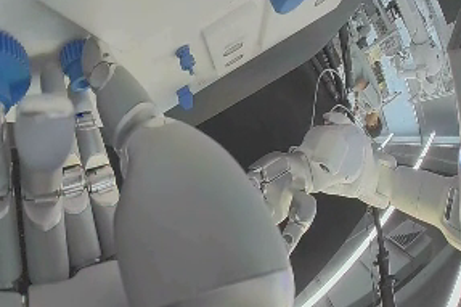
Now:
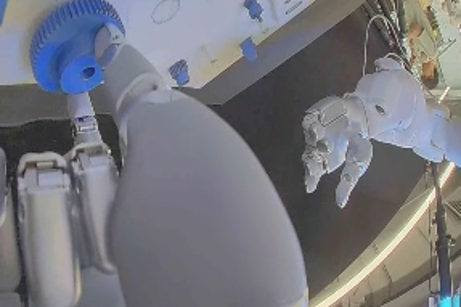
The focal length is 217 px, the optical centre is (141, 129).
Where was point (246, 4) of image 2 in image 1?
[177, 53]
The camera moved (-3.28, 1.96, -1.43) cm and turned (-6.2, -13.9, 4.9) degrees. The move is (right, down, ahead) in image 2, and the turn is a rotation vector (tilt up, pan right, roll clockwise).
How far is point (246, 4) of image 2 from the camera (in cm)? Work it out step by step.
Same point in image 1: (177, 53)
Lens distortion: too large to triangulate
Depth by eye ≈ 18.2 cm
